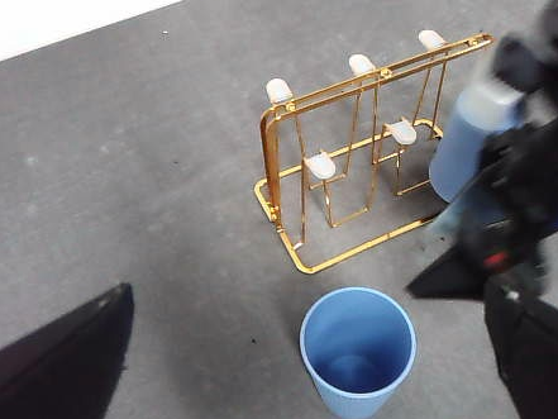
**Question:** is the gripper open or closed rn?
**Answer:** The gripper looks open, with its dark fingers spread apart on either side of the view.

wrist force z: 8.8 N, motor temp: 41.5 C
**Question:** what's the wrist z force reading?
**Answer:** The wrist z force reads 8.8 N.

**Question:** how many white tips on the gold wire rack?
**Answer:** Five white tips

**Question:** Which is farther away in this picture, point <20, 162> or the cup located at <359, 350>?
**Answer:** point <20, 162>

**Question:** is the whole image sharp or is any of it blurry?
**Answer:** The rack is fairly clear, but the dark gripper parts near the camera are blurry.

